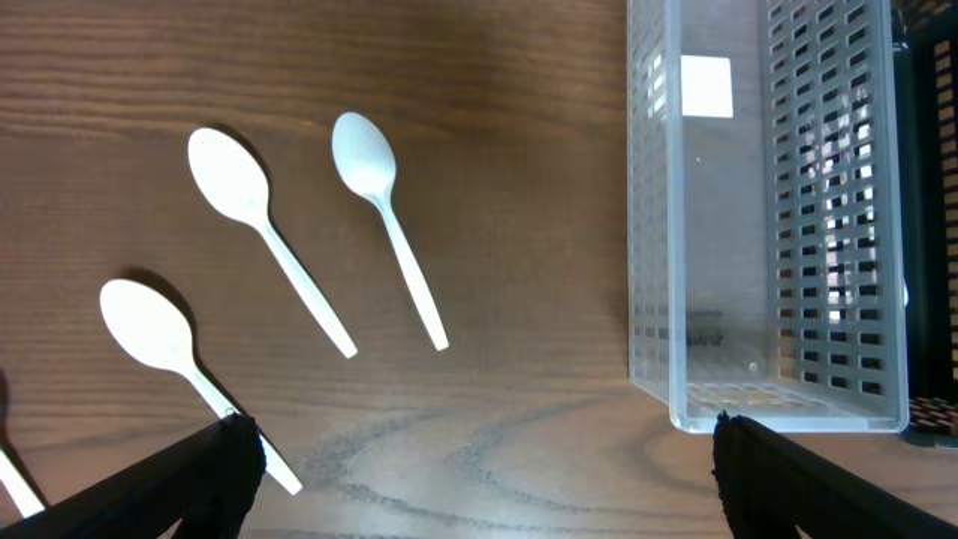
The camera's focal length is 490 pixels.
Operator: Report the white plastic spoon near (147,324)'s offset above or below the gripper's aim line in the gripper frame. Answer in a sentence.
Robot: It's 8.5 centimeters down in the gripper's frame.
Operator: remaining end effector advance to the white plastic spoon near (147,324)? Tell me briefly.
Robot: Estimated 17.6 centimeters.
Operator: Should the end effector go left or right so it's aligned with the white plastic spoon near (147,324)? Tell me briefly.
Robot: Hmm, left.
